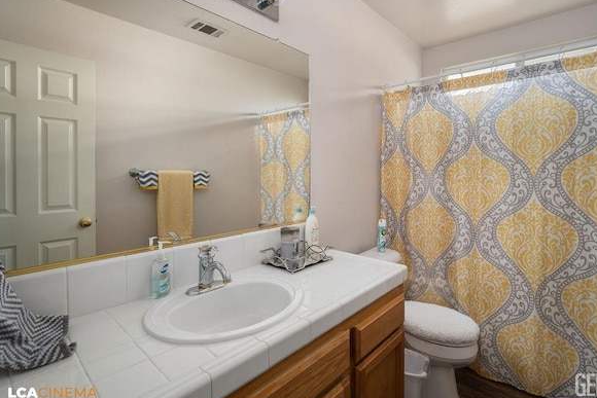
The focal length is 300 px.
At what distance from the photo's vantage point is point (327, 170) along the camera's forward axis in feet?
5.58

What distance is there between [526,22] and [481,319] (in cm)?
223

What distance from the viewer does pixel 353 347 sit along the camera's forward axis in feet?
3.16

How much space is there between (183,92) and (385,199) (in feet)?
4.98

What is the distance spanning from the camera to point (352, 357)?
967mm

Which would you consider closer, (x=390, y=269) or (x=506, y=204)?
(x=390, y=269)

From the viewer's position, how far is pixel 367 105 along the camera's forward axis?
1.99 meters

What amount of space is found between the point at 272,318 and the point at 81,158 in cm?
72

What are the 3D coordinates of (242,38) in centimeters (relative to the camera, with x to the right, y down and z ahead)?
(-24, -68, 125)

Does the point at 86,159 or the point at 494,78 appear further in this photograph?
the point at 494,78

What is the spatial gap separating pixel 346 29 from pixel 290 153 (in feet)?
3.08

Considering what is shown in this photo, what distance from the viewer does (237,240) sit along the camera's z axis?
1241 millimetres

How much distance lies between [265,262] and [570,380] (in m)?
1.71

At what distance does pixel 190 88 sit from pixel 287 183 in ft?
2.01

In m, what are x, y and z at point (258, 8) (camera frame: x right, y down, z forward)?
(-0.17, -0.82, 1.28)

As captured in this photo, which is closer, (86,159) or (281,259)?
(86,159)

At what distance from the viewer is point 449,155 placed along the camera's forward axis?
5.96ft

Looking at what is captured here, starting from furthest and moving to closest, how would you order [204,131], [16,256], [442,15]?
[442,15] → [204,131] → [16,256]

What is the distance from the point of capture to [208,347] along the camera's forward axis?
681 mm

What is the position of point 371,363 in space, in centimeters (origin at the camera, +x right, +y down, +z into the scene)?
(25, 57, 102)

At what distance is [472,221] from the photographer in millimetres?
1751

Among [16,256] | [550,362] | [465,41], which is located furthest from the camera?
[465,41]

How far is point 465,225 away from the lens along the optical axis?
5.83 ft
